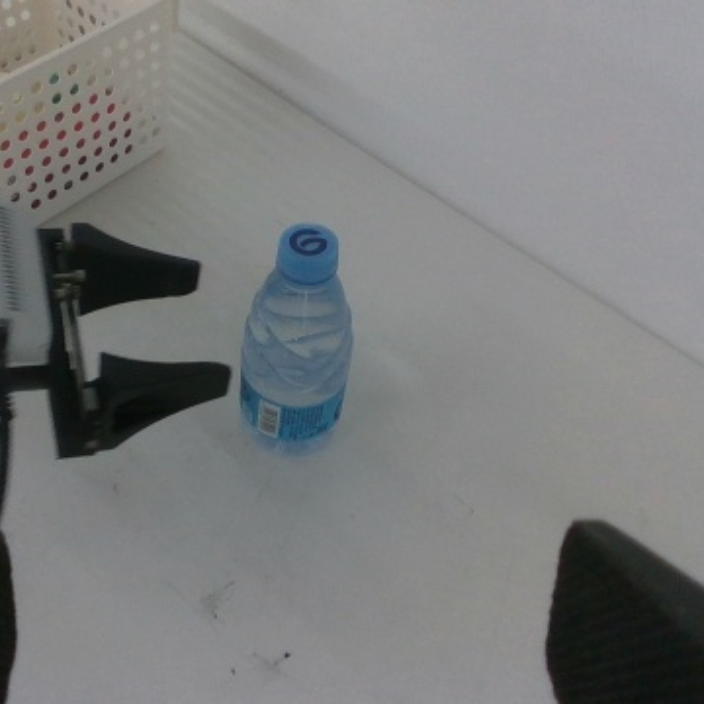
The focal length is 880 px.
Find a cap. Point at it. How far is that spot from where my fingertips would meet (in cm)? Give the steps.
Where the fingertips would meet: at (285, 586), depth ≈ 11.9 cm
Cap: at (308, 255), depth ≈ 44.2 cm
Ahead = object depth - fingertip depth = 44.2 - 11.9 = 32.3 cm
Right of the fingertips ≈ 2.9 cm
Down from the fingertips ≈ -7.9 cm
Distance = √(ahead² + right² + down²) = √(32.3² + 2.9² + (-7.9)²) = 33.4 cm
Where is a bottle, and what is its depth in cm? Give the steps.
Position in the image: (300, 333)
Edges: (245, 338), (351, 338)
Size in pixels = 351 - 245 = 106 px
Real size ≈ 6.0 cm
Distance = focal length · real size / size in pixels = 880 · 6.0 / 106 = 49.8 cm
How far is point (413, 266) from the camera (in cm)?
67.2
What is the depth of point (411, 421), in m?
0.588
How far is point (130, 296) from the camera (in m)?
0.497
